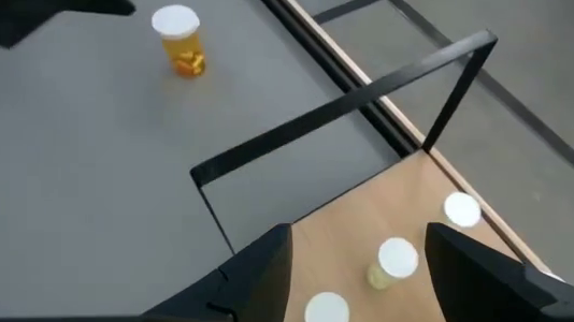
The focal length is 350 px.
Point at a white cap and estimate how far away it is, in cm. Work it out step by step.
Position in the image: (175, 17)
Edges: (152, 22), (199, 22)
Span in the image = 199 - 152 = 47 px
True span: about 4.7 cm
Depth = focal length * true span / span in the image = 350 * 4.7 / 47 = 35.0 cm
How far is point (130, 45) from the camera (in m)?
0.43
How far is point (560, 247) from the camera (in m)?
1.25
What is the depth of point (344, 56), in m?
0.43
